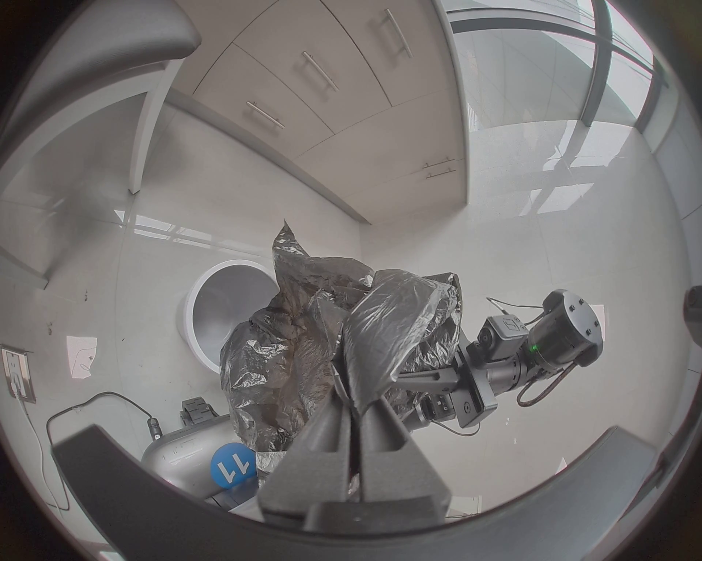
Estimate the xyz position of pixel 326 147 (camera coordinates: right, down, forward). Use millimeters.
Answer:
(-95, -512, 628)

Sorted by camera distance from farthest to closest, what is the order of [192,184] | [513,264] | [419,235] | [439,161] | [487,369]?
[419,235] > [513,264] > [439,161] > [192,184] > [487,369]

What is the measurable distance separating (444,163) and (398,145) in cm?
24.4

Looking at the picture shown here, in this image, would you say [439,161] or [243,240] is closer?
[243,240]

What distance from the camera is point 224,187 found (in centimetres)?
53.0

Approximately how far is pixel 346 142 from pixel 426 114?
0.303 m

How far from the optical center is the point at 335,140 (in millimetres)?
597

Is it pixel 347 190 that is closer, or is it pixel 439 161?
pixel 439 161

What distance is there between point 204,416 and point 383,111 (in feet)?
3.181

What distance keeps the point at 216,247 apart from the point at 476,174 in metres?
1.433

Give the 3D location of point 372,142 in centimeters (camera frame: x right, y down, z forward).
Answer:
(8.2, -52.5, 61.4)

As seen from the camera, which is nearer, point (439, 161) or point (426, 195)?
point (439, 161)

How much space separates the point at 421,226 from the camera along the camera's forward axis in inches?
45.23

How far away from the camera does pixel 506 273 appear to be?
0.857 meters

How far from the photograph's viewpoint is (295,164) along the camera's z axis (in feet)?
2.484

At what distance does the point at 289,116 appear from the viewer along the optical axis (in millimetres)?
471

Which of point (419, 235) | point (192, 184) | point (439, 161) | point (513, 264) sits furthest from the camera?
point (419, 235)

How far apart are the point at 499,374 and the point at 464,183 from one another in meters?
1.026

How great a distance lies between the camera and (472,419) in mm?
125

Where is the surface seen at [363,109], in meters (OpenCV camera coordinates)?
(0.039, -0.546, 0.472)

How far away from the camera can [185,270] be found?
41.5 cm

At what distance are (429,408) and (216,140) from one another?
3.450 feet

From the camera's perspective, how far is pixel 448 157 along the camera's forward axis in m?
0.670
